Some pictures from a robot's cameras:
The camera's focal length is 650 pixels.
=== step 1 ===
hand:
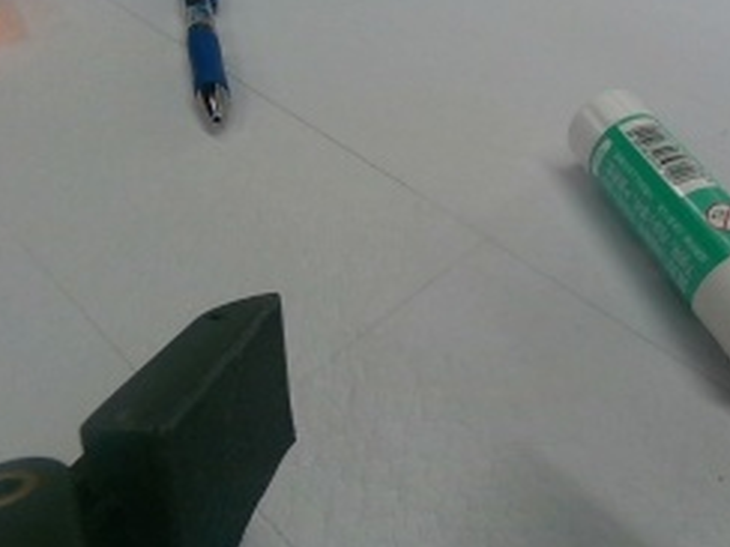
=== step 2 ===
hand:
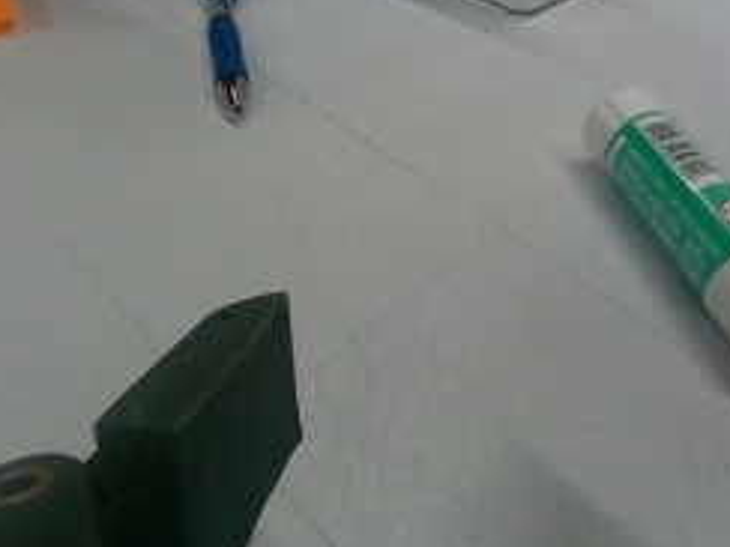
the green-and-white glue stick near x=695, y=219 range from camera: 15.4 centimeters
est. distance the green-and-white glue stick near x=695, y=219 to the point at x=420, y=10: 17.4 centimeters
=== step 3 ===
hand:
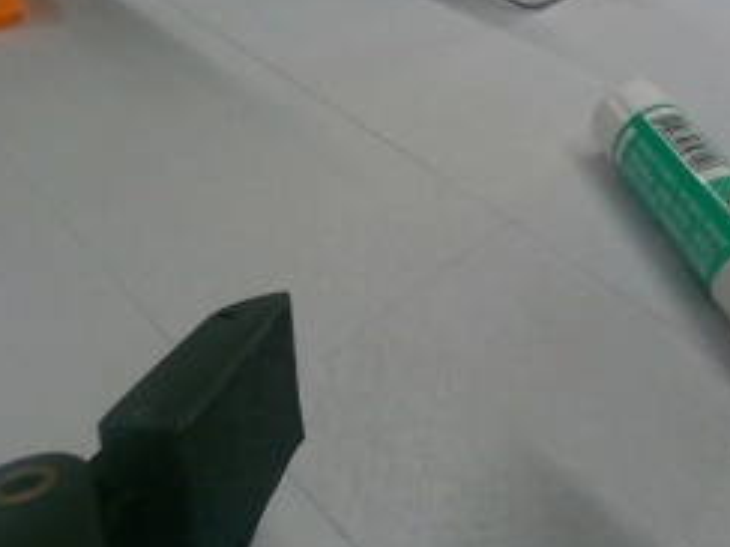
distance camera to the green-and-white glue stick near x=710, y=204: 15.3 centimeters
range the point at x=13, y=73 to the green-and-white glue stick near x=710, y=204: 24.6 centimeters
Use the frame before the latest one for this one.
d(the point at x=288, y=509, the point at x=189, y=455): 7.6 centimeters
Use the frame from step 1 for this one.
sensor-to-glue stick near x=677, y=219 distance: 15.3 centimeters
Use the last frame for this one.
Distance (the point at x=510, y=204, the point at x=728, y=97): 10.5 centimeters
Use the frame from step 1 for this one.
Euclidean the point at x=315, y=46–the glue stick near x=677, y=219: 16.8 centimeters
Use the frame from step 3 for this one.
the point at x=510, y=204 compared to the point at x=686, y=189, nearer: the point at x=686, y=189
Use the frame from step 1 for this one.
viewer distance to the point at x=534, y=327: 16.1 centimeters
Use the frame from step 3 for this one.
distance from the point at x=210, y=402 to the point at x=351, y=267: 11.1 centimeters
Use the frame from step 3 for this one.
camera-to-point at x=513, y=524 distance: 12.8 centimeters
